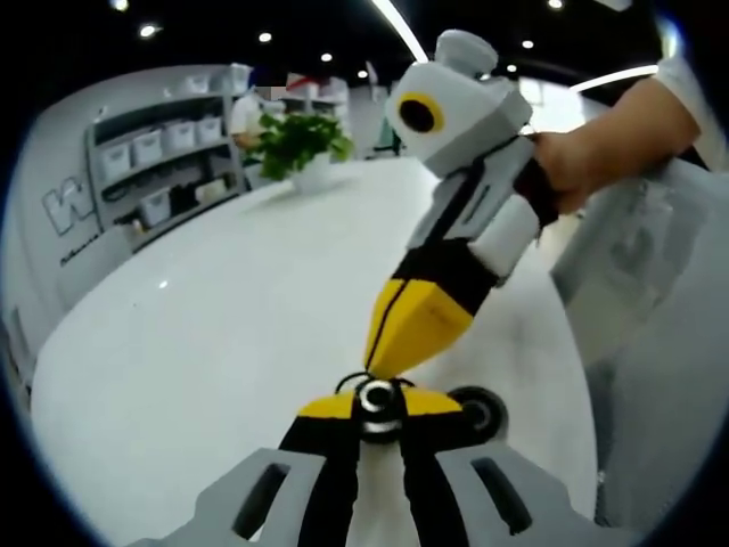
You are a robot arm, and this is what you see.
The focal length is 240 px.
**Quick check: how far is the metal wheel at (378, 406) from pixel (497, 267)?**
3.6 inches

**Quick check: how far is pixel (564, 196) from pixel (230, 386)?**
10.9 inches

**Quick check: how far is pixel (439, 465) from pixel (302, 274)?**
10.4 inches

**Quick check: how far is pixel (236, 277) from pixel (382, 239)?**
8.5 inches

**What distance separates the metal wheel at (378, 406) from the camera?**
4.6 inches

